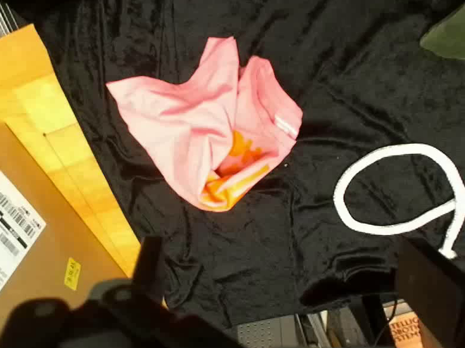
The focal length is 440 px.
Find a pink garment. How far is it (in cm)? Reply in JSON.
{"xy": [212, 124], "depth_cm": 55.3}
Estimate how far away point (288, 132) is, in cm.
54.1
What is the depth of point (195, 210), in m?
0.701
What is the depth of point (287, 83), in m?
0.583
